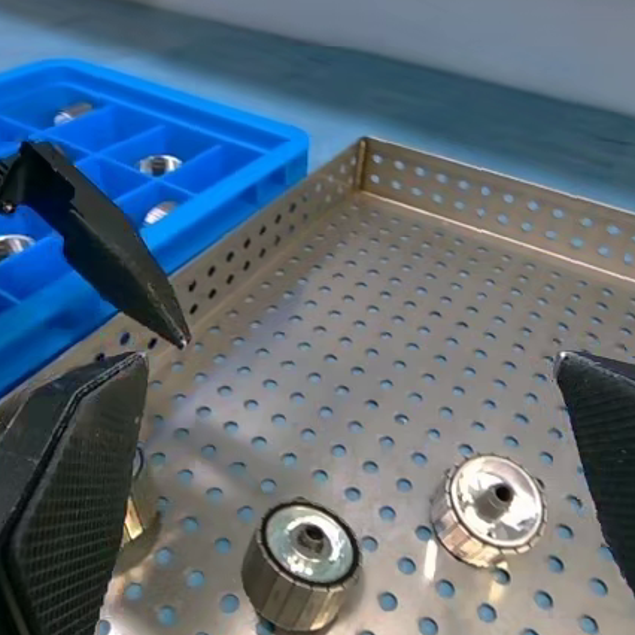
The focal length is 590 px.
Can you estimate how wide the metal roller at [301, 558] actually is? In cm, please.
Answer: Somewhere near 3.3 cm.
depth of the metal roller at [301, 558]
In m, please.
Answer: 0.181 m, roughly.
